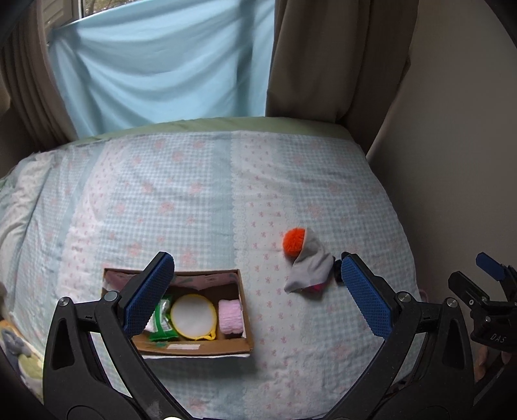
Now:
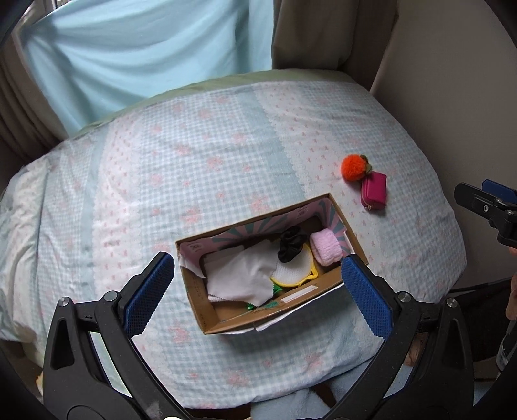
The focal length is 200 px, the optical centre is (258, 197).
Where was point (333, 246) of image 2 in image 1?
[234, 319]
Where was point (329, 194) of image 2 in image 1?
[237, 271]
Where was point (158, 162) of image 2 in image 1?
[127, 193]
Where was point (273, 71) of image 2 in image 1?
[264, 118]
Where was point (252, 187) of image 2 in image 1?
[188, 240]
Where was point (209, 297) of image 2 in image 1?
hidden
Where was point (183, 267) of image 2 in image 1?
[104, 289]
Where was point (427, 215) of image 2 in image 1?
hidden
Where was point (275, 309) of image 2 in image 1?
[155, 349]
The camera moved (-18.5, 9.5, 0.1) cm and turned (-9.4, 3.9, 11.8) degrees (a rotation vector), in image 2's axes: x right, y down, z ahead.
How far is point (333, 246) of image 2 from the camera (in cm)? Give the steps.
Same point in image 1: (234, 319)
Lens distortion: too large to triangulate
Estimated depth ≈ 38.9 cm
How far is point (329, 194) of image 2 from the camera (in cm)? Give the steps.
Same point in image 1: (237, 271)
Lens distortion: small
Corrected for the turn = (237, 271) rotated by (9.4, -3.9, -11.8) degrees = (236, 240)
Shift in x = 236 − 329 = -93 px
Pixels from centre = 236 − 258 = -22 px
Depth = (focal length × move right − pixels from centre × move ahead) / shift = (200 × (-18.5) − (-22) × 0.1) / (-93) = (-3700 − (-2.2)) / (-93) = -3697.8 / (-93) = 39.8 cm
